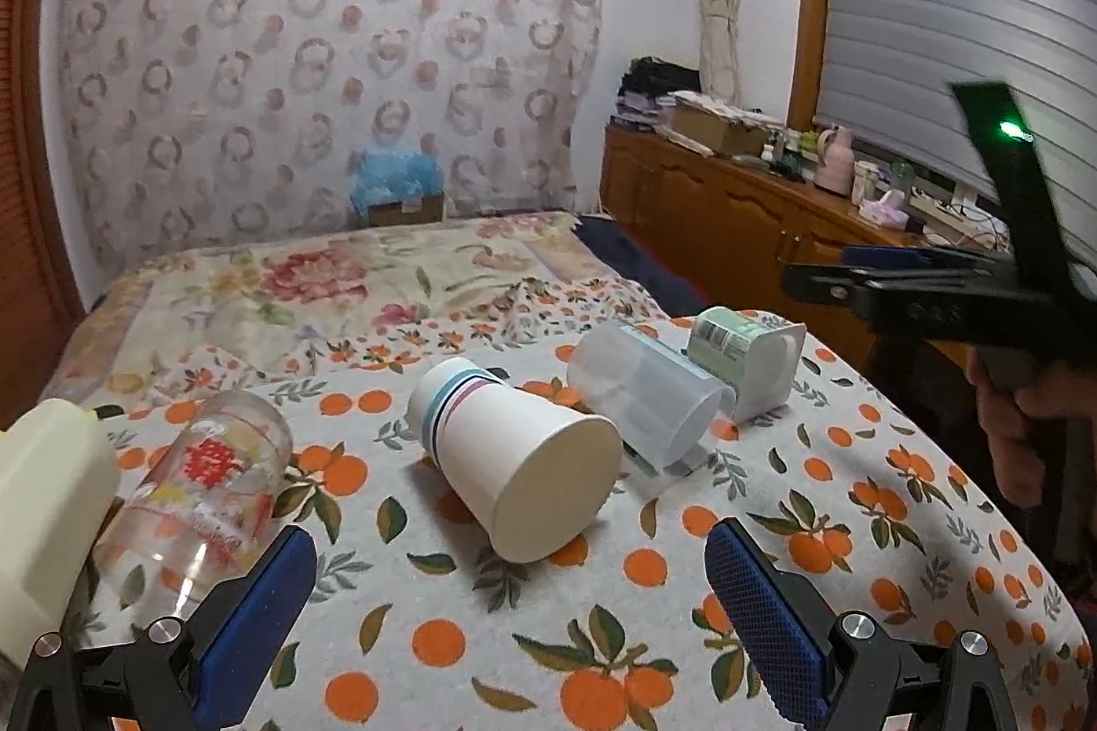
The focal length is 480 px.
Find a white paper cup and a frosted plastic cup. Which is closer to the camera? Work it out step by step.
White paper cup: at (514, 458), depth ≈ 17.1 cm
Frosted plastic cup: at (644, 399), depth ≈ 23.6 cm
Compare the depths: 17.1 < 23.6
Answer: white paper cup
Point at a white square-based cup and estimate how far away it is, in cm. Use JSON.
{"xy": [750, 356], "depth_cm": 26.3}
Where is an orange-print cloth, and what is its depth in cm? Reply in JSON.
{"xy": [514, 681], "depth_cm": 15.9}
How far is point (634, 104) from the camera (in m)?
1.876
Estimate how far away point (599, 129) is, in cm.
203.9
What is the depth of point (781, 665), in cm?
6.8
